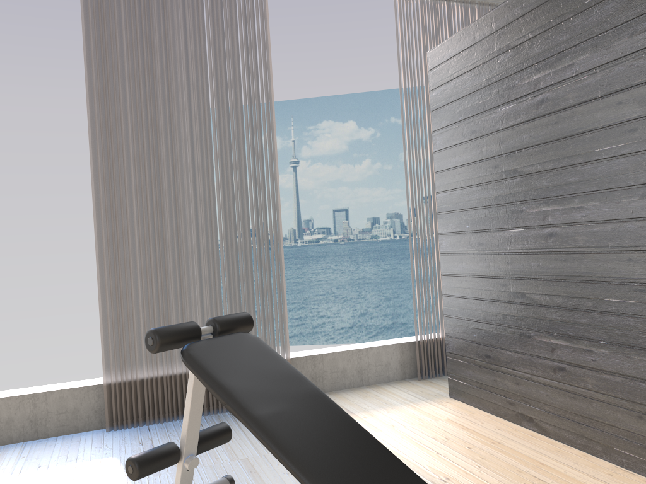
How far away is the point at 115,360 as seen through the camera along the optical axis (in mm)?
3205

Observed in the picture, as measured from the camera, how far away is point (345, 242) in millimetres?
32943

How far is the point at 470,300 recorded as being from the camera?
3.19 m

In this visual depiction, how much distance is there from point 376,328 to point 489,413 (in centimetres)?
2995

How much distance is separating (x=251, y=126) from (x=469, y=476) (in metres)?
2.35

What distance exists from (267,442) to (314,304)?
3185 centimetres

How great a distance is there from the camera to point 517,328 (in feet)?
9.31

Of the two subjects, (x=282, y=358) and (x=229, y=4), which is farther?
(x=229, y=4)

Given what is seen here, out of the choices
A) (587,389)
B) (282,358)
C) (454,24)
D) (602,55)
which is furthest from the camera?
(454,24)

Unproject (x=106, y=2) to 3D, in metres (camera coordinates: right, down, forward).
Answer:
(-1.26, -1.39, 3.26)

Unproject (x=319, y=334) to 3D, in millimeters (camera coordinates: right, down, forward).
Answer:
(-206, 5522, 33199)

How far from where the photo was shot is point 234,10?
3.52 meters

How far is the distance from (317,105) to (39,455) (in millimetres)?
31692

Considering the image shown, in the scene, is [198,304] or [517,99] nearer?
[517,99]

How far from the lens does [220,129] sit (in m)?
3.49

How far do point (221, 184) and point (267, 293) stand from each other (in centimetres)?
74

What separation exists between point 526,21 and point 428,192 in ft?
4.96

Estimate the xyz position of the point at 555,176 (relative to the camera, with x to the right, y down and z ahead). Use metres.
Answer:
(1.05, -0.30, 2.54)

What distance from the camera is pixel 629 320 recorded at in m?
2.22

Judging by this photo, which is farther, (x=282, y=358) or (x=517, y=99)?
(x=517, y=99)

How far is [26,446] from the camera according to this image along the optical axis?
3.02 m

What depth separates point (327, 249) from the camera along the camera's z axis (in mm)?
33121

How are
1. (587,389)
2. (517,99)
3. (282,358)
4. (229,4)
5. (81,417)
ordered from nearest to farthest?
(282,358) → (587,389) → (517,99) → (81,417) → (229,4)
